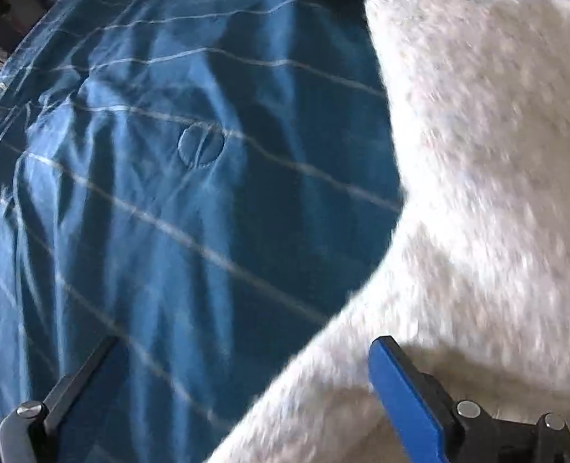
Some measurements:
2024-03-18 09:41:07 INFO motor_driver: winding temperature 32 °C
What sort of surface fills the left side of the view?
Wrinkled blue fabric
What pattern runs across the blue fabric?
Thin pale stripes
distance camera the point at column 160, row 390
The camera is 6 inches from the point at column 160, row 390.
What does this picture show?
A close-up from a gripper camera shows a fluffy off-white textile lying on creased blue fabric with pale lines, with the gripper's two fingers at the bottom edge.
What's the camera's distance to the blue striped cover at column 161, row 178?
That's 8 inches.
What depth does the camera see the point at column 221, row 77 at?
Depth: 9 inches.
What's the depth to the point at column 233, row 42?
It's roughly 9 inches from the lens.
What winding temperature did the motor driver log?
32 °C
